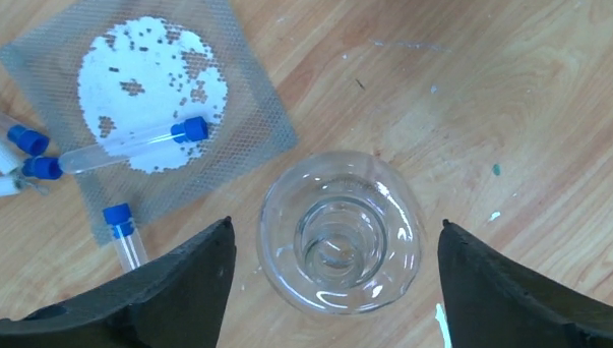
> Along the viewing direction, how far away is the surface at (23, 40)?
0.255 m.
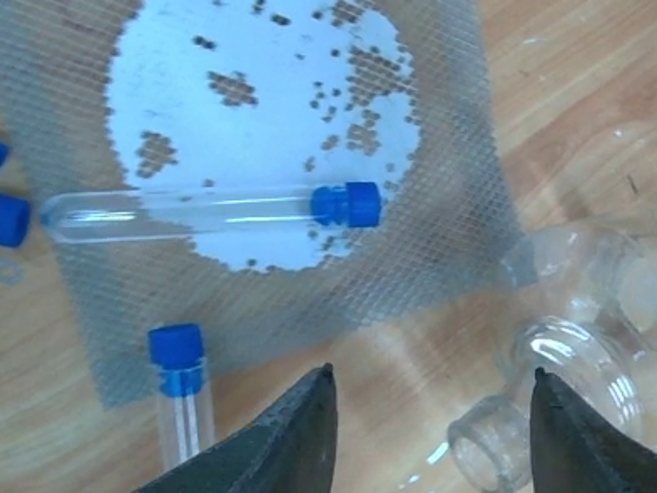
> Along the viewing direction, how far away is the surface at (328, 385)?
0.135 m.
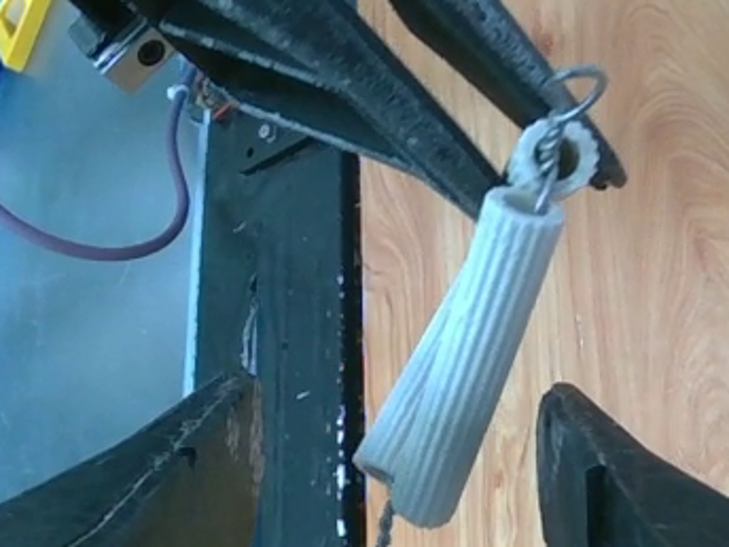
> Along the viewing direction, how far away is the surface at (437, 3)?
0.130 m.
